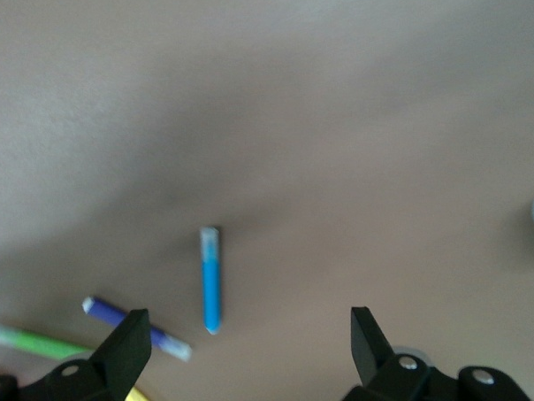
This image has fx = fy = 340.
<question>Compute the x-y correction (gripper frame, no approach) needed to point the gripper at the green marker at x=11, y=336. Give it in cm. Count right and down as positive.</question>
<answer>-28.5, 13.2</answer>
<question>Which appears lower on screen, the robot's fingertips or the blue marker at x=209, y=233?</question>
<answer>the robot's fingertips</answer>
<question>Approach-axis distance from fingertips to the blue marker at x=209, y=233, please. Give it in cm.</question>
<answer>17.4</answer>
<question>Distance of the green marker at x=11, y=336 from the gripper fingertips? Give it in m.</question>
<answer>0.378</answer>
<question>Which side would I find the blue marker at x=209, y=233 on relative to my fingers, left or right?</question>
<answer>left</answer>
